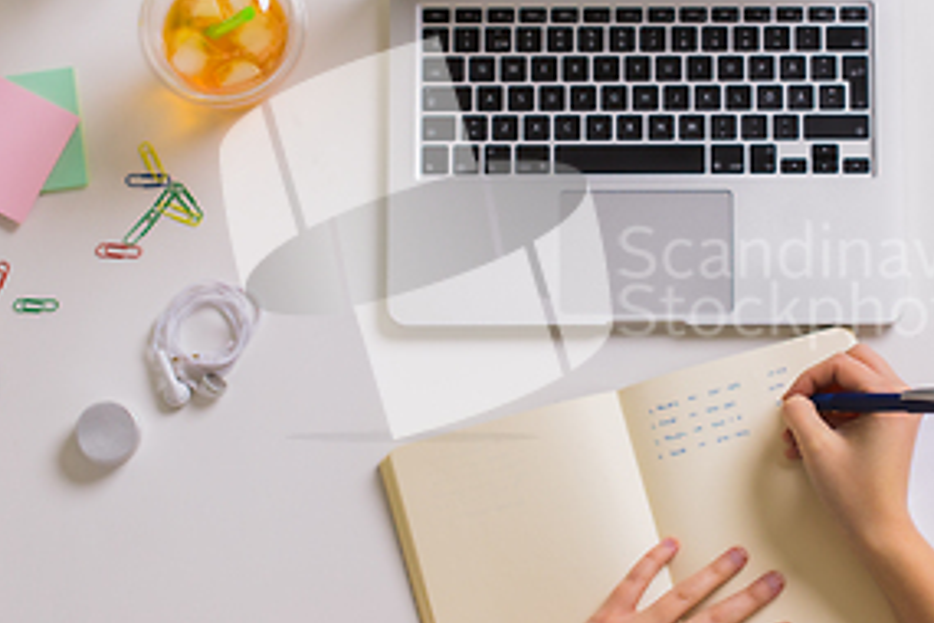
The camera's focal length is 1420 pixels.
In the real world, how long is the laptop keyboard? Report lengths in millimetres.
close to 274 mm
